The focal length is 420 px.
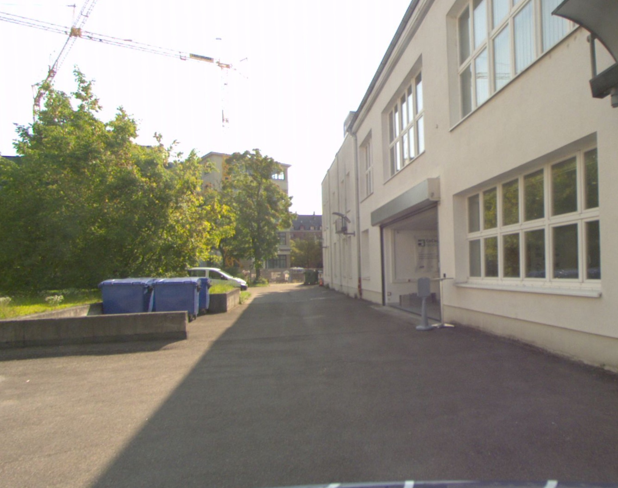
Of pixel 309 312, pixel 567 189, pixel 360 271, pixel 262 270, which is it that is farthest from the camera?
pixel 262 270

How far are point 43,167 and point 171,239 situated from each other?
186 inches

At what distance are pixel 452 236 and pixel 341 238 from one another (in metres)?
17.1

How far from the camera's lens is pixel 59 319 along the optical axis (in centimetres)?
1157

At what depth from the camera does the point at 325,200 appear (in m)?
35.7

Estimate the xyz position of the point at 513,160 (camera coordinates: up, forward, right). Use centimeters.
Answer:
(146, 676, 354)

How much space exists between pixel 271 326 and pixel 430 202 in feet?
19.7

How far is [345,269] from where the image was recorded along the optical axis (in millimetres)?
25931

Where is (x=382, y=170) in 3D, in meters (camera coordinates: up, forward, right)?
(2.82, 16.28, 2.99)

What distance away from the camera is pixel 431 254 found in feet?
54.9

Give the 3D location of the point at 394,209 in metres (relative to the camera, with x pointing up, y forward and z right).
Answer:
(1.08, 13.19, 2.81)

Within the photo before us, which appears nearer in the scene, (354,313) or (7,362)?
(7,362)

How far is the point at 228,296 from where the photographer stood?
17418mm

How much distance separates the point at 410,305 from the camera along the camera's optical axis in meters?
16.4

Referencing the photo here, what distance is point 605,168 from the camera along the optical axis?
181 inches

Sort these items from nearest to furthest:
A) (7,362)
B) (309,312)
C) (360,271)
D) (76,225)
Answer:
(7,362) < (309,312) < (76,225) < (360,271)

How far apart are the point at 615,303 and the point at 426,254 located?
1236 cm

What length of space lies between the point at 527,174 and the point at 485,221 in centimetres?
218

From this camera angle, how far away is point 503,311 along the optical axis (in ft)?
23.5

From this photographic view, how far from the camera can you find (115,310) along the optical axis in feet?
45.3

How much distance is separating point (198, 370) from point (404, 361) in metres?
3.40

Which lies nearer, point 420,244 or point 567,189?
point 567,189
